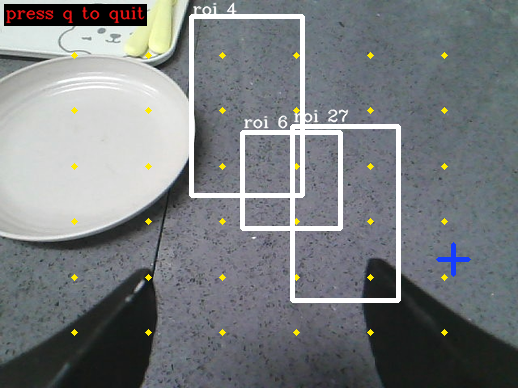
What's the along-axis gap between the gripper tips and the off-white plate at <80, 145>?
Estimated 10 inches.

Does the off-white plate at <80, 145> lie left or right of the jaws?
I'd say left.

